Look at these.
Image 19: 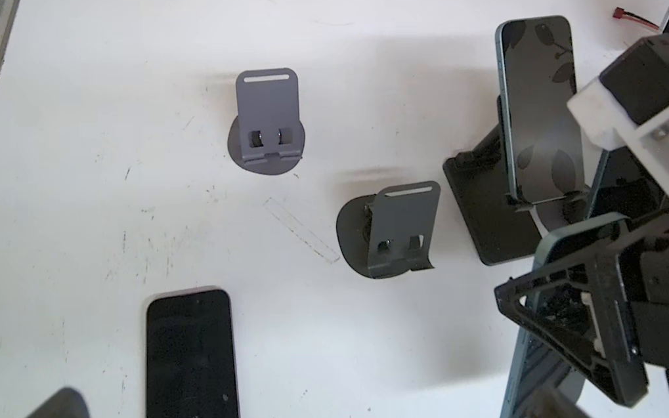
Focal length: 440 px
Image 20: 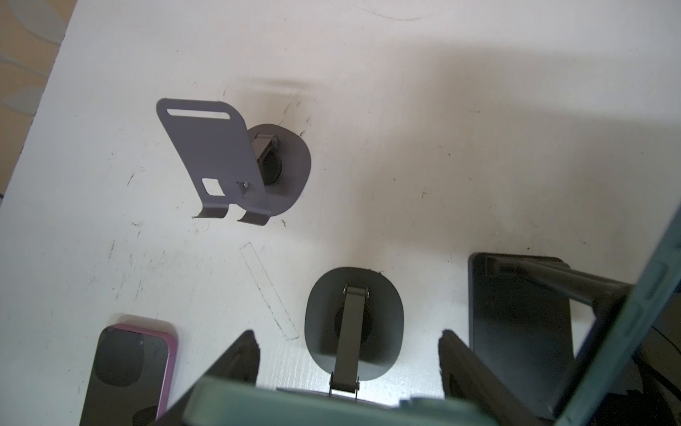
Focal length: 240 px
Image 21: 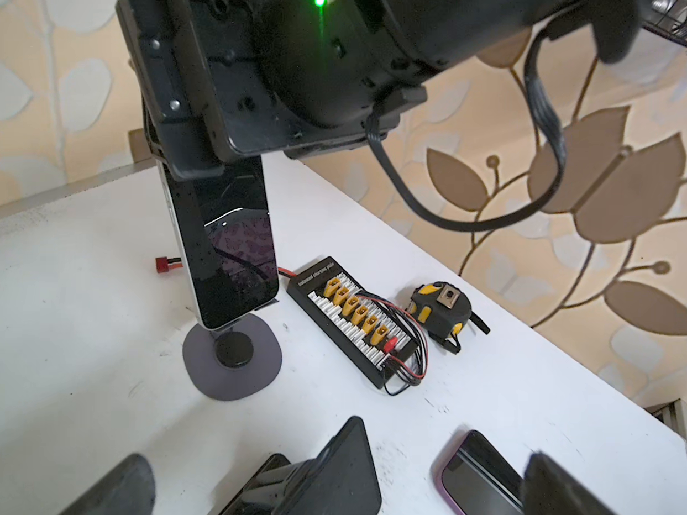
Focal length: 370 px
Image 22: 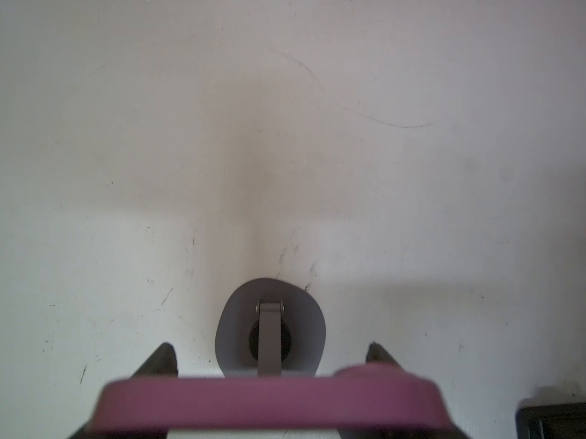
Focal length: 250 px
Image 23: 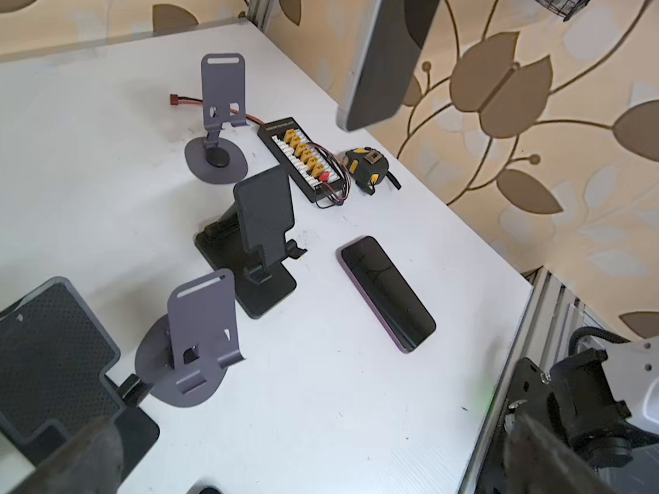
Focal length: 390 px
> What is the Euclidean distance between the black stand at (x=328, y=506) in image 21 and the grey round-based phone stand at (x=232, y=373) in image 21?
16.7 centimeters
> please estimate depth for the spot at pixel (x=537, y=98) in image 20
20.6 centimeters
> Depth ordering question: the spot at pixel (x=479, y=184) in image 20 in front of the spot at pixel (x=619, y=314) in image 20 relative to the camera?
nope
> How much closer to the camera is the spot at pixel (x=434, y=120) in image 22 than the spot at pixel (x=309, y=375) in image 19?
17.1 centimeters
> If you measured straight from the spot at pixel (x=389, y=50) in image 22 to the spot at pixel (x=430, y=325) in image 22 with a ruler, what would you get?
21.4 centimeters
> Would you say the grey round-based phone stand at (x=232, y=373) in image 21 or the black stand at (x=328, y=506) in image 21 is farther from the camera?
the grey round-based phone stand
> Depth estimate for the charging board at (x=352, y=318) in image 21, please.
38.6 centimeters
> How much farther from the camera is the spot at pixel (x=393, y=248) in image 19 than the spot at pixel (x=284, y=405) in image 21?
6.9 centimeters
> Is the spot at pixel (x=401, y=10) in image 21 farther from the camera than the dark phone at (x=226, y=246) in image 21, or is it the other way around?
the dark phone at (x=226, y=246) in image 21
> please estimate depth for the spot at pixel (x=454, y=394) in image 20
8.0 centimeters
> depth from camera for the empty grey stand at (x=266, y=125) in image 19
41.1 centimeters
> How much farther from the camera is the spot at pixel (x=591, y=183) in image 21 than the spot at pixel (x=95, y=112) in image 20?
18.1 centimeters
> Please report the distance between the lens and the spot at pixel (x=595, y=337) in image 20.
8.2 centimeters
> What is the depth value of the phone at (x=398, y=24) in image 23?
20.5 centimeters
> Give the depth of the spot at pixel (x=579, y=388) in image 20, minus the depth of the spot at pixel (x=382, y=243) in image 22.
-11.6 centimeters
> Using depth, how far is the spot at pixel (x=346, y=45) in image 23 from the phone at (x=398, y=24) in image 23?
58.4 centimeters
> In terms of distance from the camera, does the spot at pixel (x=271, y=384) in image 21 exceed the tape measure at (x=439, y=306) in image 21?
nope
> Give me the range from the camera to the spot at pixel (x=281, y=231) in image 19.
43.3 centimeters
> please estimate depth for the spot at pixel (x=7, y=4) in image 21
30.2 centimeters
